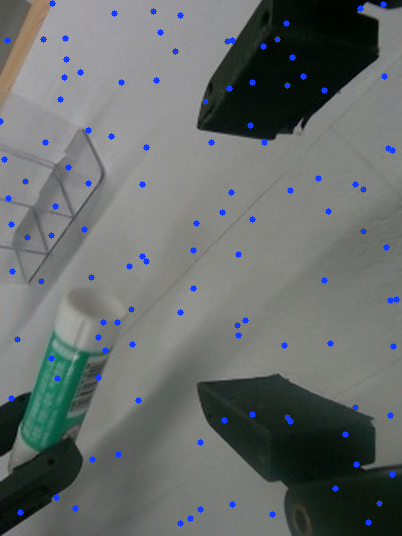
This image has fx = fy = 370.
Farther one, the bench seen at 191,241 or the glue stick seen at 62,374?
bench
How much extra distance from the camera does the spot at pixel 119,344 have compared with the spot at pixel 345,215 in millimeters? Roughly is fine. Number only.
74
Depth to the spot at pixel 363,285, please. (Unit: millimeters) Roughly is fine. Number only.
144
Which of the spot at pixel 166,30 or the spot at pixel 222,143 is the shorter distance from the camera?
spot at pixel 222,143
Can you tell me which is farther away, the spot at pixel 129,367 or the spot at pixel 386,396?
spot at pixel 129,367
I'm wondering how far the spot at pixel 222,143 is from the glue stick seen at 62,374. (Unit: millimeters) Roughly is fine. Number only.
138
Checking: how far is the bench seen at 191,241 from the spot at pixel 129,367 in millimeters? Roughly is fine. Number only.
85
